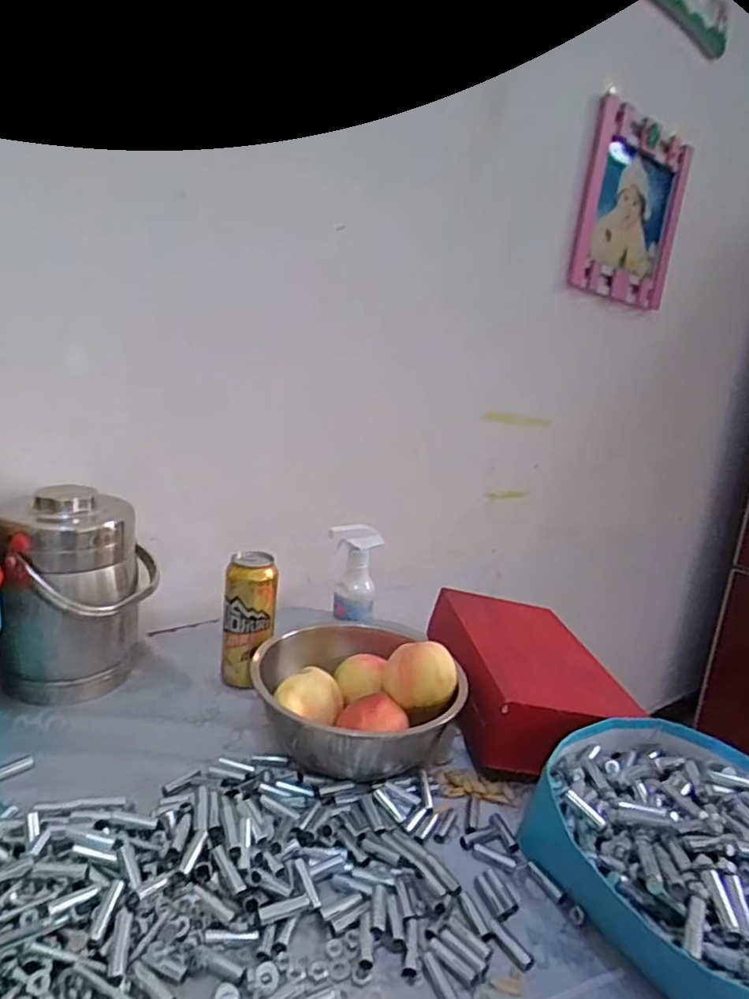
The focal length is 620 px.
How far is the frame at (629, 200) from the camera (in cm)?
132.4
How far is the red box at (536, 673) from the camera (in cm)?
77.9
